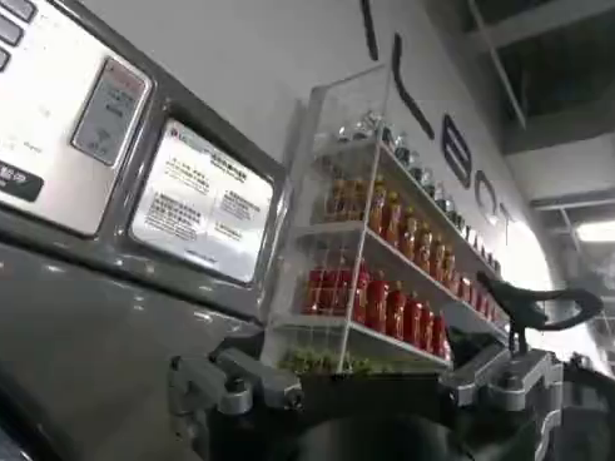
Query: Of the two, the surface at 234,290 and the surface at 153,239, which one is farther back?
Result: the surface at 234,290
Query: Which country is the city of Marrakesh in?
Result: Morocco
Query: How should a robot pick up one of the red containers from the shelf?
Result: Grip it gently around the middle and lift it straight out without knocking the ones beside it.
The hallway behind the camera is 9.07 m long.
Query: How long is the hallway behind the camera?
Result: The hallway behind the camera is 9.07 m long.
Query: Distance of the surface at 191,154 from the lens?
Result: approximately 265 mm
Query: How far back from the lens is the silver control panel located at 21,113?
Result: approximately 195 mm
Query: How much extra distance from the camera does the surface at 213,124 have compared with the surface at 21,287?
Result: approximately 89 mm
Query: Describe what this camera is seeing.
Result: The view looks up from a low angle at a white shelf unit holding rows of red, golden and dark containers against a light wall with large dark lettering. On the left is a grey machine with labels and printed text, and parts of a dark gripper show along the bottom. A bright light shines on the right under a high ceiling.
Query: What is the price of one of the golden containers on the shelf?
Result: Can't tell from the photo.
